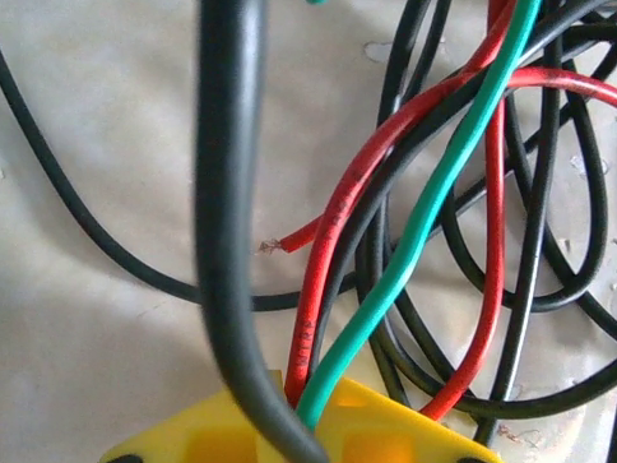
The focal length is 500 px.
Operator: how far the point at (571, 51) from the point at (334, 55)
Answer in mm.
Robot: roughly 50 mm
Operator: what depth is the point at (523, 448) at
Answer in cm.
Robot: That's 10.0 cm.
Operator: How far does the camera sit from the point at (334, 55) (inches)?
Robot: I'd say 4.6 in.
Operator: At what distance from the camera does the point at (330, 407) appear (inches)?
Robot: Looks like 3.1 in.
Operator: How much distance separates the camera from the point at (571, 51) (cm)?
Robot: About 10.2 cm from the camera.
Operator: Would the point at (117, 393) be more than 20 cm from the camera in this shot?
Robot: No.
